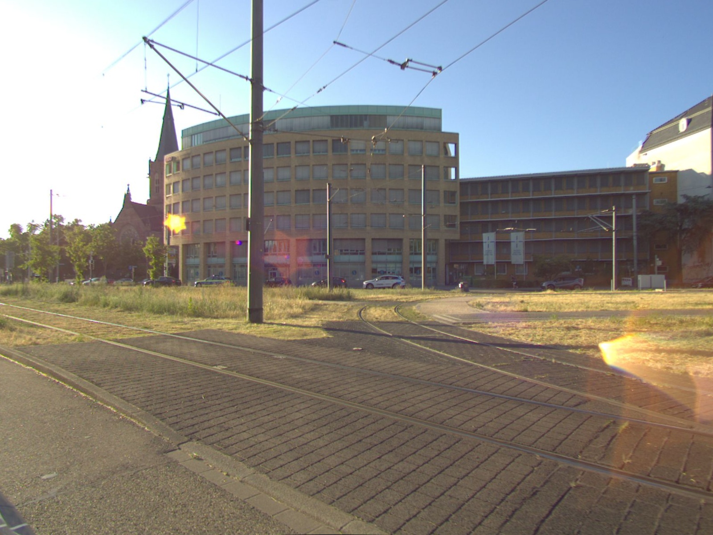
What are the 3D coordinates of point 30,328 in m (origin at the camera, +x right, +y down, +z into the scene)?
(-9.70, 1.76, 12.81)

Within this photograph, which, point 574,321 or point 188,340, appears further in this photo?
point 574,321

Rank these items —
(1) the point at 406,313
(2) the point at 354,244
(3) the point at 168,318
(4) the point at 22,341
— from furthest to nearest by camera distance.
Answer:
(2) the point at 354,244
(1) the point at 406,313
(3) the point at 168,318
(4) the point at 22,341

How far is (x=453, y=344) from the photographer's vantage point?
9.57m

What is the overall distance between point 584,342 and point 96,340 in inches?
419

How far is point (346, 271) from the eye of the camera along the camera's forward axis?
212 ft

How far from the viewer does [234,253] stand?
2669 inches

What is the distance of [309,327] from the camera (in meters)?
12.5

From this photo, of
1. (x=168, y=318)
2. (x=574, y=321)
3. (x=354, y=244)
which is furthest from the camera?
(x=354, y=244)

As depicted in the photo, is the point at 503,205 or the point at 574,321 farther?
the point at 503,205

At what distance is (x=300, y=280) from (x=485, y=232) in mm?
29692

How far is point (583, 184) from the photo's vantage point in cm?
7146

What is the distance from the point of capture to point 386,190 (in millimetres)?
64409

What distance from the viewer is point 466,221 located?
7140 cm

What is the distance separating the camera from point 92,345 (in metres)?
9.20

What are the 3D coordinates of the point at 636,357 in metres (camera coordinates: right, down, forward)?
(4.52, 1.41, 7.42)

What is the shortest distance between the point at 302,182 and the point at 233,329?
54.3 meters

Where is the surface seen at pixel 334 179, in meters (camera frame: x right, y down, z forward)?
(-3.21, -12.36, 64.38)

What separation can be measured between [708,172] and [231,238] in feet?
214

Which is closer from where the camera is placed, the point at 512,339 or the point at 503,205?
the point at 512,339

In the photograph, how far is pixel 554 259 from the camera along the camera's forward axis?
2246 inches

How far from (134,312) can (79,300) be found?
7.68 meters

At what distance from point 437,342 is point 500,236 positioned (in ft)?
209
